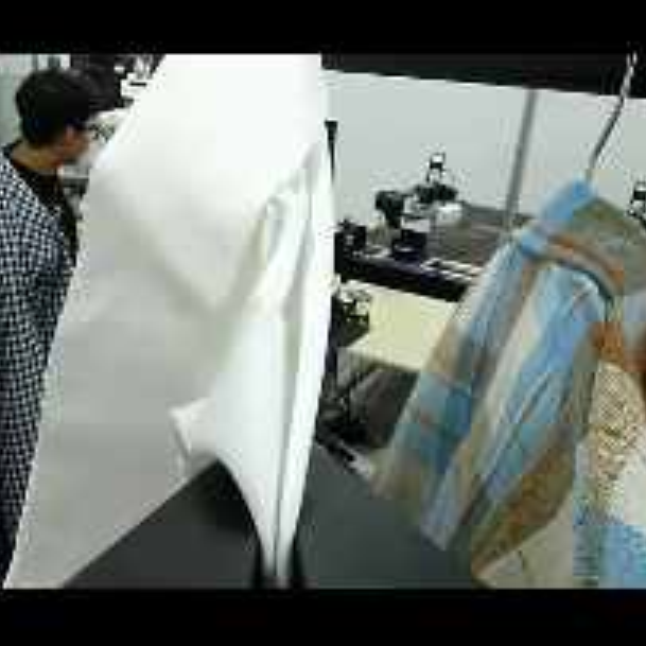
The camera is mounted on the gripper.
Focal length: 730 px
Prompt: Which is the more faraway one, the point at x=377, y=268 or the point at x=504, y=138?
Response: It's the point at x=504, y=138.

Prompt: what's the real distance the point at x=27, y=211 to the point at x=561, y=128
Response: Roughly 395 cm.

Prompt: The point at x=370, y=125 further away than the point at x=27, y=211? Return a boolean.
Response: True

